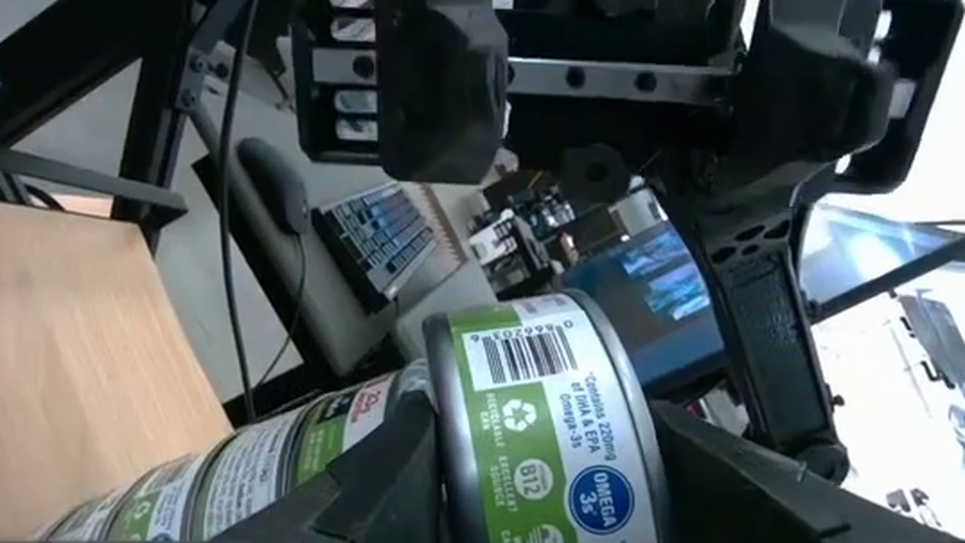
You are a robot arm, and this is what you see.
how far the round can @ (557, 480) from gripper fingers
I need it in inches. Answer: 0.9 in.
